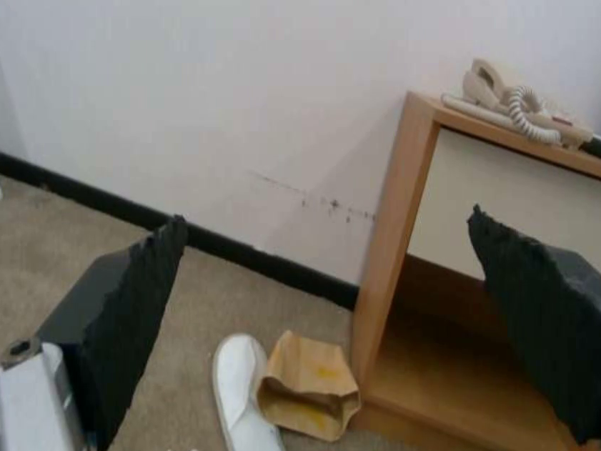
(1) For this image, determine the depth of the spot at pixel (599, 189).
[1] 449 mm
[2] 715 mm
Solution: [1]
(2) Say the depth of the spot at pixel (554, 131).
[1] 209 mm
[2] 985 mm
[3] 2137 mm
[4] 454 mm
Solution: [4]
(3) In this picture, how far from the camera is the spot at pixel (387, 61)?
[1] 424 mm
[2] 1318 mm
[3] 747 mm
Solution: [3]
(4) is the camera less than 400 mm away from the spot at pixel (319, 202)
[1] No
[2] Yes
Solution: [1]
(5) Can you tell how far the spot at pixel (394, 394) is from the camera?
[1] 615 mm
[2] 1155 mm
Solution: [1]
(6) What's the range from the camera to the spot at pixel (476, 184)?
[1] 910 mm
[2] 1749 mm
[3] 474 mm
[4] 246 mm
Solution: [3]
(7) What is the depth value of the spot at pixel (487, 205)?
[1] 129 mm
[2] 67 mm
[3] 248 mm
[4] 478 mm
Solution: [4]
